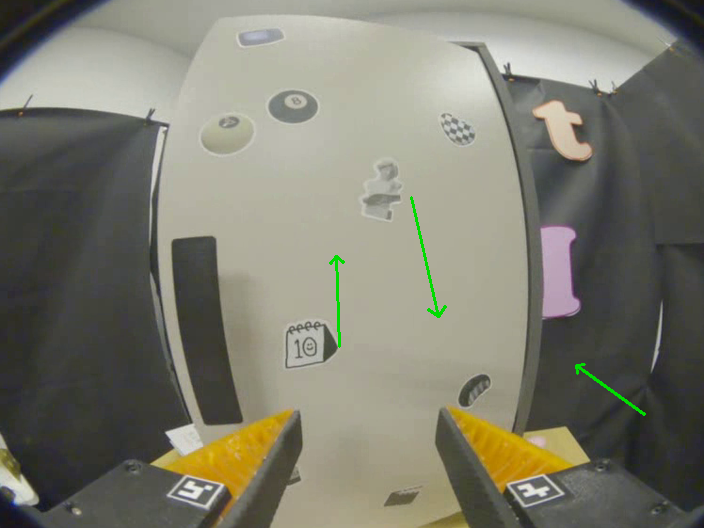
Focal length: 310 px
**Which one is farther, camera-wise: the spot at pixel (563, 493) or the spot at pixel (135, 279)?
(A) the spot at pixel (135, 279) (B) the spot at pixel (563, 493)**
A

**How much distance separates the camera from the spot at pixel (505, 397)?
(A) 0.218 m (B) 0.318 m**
B

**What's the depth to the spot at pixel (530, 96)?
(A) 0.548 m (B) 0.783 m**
B

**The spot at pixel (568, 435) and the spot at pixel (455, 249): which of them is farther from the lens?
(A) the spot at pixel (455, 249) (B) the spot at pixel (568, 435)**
B

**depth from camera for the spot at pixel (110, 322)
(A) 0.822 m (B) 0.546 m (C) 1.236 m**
A

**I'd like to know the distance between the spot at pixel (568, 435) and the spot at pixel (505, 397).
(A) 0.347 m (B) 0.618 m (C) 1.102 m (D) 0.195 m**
B

